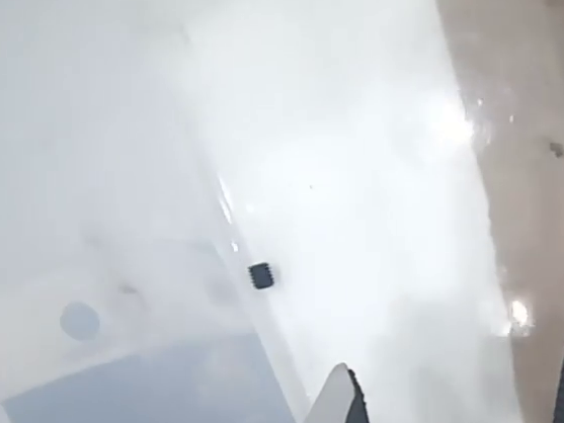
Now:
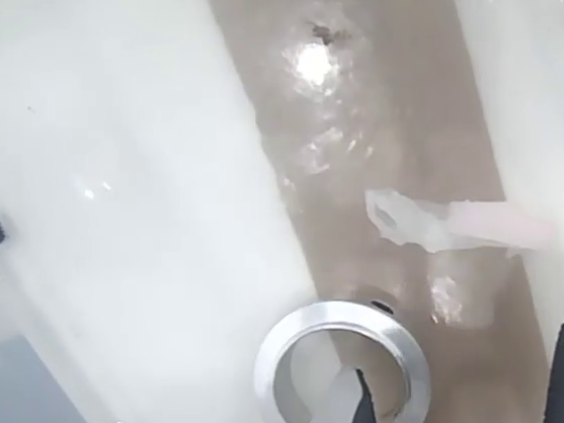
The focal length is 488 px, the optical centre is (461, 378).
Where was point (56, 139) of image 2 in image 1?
[323, 211]
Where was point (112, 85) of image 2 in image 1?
[376, 174]
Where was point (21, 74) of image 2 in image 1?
[305, 158]
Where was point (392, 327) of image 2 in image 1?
out of view
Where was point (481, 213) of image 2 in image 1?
out of view
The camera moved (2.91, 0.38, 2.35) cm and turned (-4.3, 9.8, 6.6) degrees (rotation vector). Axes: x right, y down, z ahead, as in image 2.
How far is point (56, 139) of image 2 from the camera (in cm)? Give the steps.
Same point in image 1: (323, 211)
Lens distortion: too large to triangulate
Depth by eye ≈ 12.0 cm
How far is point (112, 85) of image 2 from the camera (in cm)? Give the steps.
Same point in image 1: (376, 174)
Lens distortion: too large to triangulate
Depth by eye ≈ 11.7 cm
